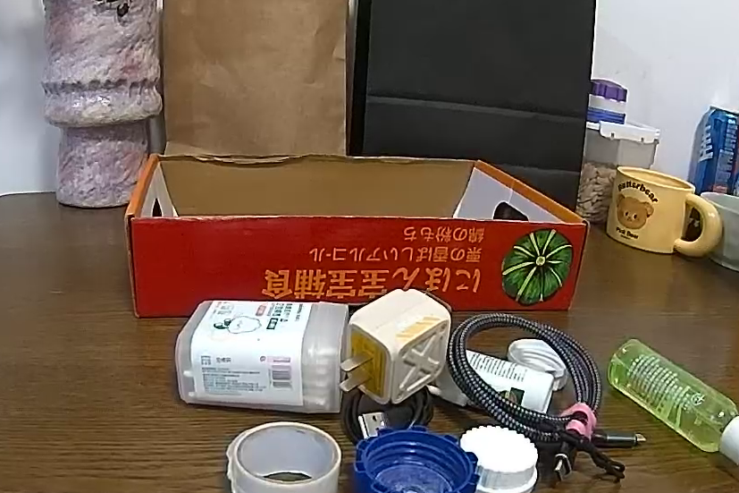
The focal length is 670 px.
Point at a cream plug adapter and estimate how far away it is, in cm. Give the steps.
Position in the image: (394, 351)
Edges: (390, 404), (402, 290)
Size in the image = √((402 − 390)² + (404 − 290)²) = 115 px
True size ≈ 5.7 cm
Depth = focal length × true size / size in the image = 670 × 5.7 / 115 = 33.2 cm
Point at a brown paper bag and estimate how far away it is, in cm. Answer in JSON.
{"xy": [253, 59], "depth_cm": 68.5}
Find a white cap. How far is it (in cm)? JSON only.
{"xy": [498, 459], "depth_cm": 29.1}
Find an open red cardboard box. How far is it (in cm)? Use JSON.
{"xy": [352, 276], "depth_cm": 45.2}
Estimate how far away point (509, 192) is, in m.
0.58
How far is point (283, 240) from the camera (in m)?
0.43
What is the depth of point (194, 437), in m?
0.33
